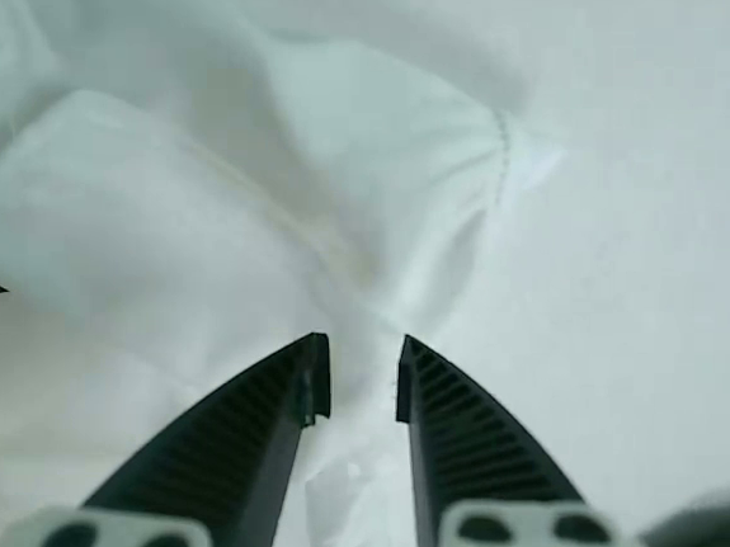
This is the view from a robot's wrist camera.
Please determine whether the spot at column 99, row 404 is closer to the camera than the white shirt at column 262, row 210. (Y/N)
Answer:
N
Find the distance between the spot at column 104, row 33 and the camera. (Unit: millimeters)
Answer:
about 149 millimeters
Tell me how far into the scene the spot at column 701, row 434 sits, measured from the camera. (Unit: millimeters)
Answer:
about 199 millimeters
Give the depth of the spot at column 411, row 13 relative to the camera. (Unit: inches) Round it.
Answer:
about 6 inches
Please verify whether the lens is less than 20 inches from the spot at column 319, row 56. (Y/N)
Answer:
Y
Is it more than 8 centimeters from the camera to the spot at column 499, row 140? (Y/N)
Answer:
Y
